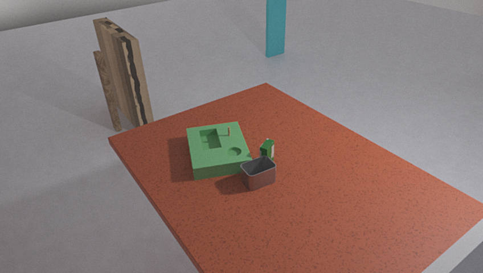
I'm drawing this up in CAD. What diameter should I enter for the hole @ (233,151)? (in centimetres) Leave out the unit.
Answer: 4.4
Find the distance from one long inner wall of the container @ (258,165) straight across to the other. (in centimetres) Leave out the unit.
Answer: 5.6
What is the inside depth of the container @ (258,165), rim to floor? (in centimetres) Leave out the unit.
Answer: 5.1
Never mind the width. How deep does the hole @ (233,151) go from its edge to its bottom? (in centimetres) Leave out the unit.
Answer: 1.0
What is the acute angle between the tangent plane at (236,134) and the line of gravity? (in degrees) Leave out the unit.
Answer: 90
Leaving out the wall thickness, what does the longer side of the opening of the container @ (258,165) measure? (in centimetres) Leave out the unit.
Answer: 8.2
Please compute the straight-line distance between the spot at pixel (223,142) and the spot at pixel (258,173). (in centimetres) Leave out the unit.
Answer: 18.7
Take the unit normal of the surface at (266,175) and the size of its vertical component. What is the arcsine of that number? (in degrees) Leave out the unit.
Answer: 0
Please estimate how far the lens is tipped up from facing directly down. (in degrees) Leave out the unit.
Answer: 56
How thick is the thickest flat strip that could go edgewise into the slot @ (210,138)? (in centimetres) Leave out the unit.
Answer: 5.4
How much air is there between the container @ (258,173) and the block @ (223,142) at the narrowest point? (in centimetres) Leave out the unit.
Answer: 1.2
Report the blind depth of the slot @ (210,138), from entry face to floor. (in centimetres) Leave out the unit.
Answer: 2.4
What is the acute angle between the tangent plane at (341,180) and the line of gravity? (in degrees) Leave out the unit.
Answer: 90
